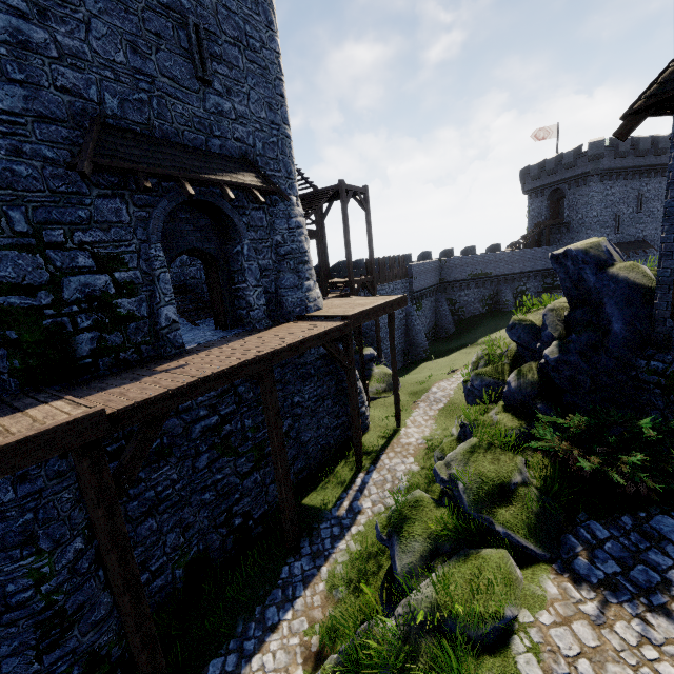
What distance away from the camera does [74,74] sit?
7.36m

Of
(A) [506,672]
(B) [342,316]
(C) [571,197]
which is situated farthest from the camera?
(C) [571,197]

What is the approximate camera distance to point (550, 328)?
982 cm

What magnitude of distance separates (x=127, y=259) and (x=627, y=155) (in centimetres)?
4790

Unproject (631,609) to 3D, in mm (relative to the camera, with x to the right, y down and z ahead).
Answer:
(4313, 3989, 4938)

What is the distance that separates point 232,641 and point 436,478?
583cm

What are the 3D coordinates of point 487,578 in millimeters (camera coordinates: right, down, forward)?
(2510, 4043, 5637)

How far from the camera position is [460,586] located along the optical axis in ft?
18.1

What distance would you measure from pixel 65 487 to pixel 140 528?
6.74 feet

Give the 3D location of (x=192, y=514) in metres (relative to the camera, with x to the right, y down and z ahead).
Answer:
(-3.85, 4.72, 8.96)

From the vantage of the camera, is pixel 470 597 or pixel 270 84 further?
pixel 270 84

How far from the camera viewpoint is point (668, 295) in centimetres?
761

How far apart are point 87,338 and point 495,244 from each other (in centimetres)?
4569

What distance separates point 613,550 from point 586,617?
4.67 ft

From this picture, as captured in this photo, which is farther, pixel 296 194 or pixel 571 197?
pixel 571 197

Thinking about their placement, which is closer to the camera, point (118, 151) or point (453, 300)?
point (118, 151)

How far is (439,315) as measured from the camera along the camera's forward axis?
125 feet

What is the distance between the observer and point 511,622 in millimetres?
5020

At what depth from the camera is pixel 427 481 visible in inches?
443

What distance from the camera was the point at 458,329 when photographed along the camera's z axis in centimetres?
3834

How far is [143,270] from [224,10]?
8.69m

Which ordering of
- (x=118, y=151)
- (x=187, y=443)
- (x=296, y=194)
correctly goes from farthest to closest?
(x=296, y=194)
(x=187, y=443)
(x=118, y=151)

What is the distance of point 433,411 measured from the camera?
16.9m
